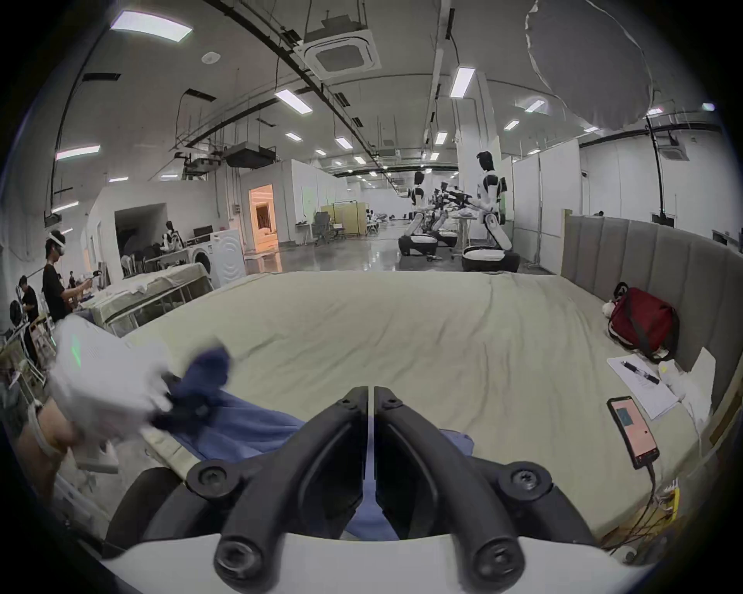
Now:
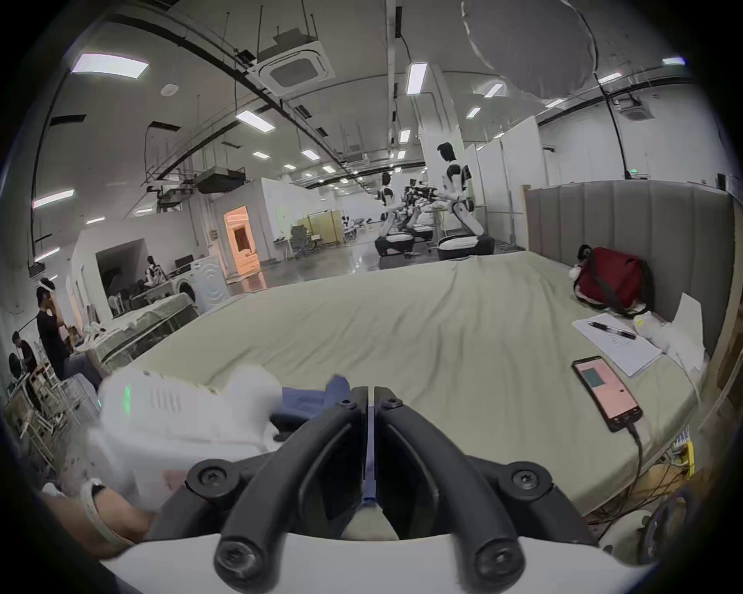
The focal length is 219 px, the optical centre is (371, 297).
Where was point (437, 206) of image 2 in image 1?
[465, 213]
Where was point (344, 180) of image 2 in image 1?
[373, 173]
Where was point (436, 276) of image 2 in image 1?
[473, 288]
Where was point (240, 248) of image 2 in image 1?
[260, 226]
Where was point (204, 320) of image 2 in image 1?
[217, 295]
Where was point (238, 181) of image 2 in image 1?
[268, 159]
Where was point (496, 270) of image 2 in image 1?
[532, 292]
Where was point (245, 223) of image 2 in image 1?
[268, 202]
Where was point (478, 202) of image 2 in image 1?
[508, 216]
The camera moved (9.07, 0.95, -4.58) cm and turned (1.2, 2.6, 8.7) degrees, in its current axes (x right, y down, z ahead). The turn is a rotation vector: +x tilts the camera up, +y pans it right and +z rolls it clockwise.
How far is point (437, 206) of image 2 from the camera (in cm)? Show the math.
Match in image 1: (465, 213)
Lens distortion: too large to triangulate
Estimated depth ≈ 360.6 cm
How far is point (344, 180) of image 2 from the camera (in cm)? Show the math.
Match in image 1: (373, 173)
Lens distortion: too large to triangulate
Estimated depth ≈ 730.4 cm
